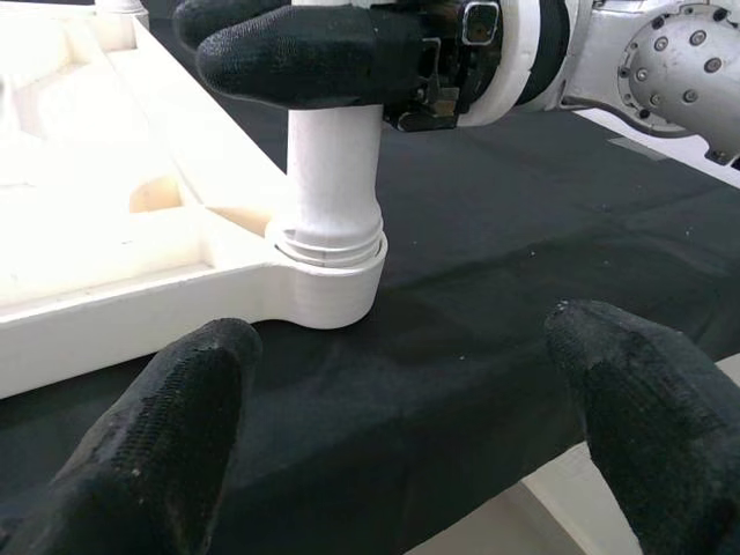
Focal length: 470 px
Between the point at (362, 257) and the point at (697, 194), the more distant from the lens is the point at (697, 194).
Measured from the camera, the point at (380, 263) is 230 millimeters away.
For the point at (503, 422) versus the point at (43, 467), closer to the camera is the point at (43, 467).
The camera is separated from the point at (249, 298) by 215 millimeters.
